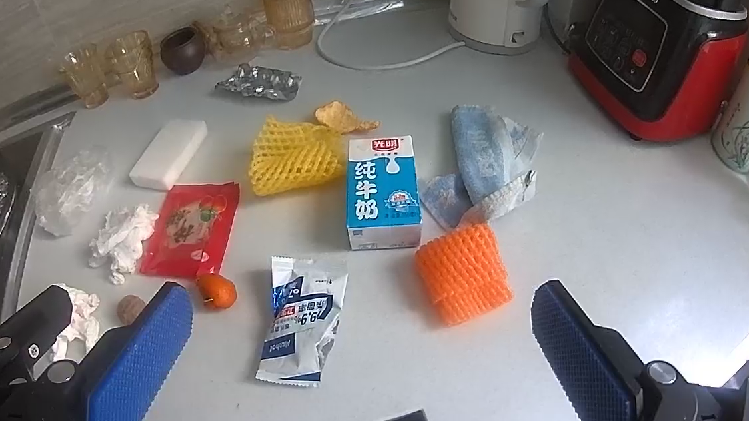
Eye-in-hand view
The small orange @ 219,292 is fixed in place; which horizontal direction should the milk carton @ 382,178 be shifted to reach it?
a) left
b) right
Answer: a
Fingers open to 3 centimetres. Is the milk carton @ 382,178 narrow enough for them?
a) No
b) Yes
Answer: a
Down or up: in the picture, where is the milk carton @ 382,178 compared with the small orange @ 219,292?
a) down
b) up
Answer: b
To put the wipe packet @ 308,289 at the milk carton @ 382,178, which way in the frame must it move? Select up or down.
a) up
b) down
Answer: a
